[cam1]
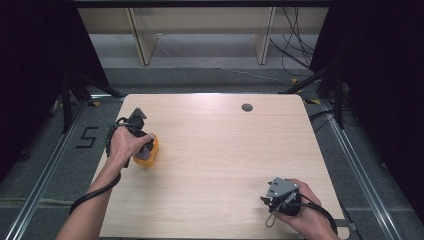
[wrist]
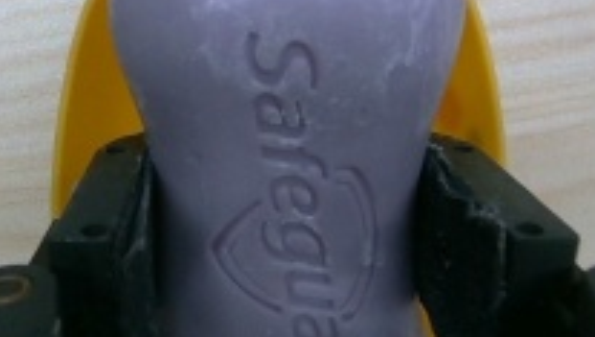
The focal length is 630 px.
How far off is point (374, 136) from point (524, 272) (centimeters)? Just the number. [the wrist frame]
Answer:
2.3
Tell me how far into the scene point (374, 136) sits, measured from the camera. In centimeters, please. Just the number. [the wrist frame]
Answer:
7.9
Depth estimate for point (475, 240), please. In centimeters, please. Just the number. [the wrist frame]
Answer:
7.9
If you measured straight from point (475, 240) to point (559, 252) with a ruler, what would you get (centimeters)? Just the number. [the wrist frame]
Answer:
0.9
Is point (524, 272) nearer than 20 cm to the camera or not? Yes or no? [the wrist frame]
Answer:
yes
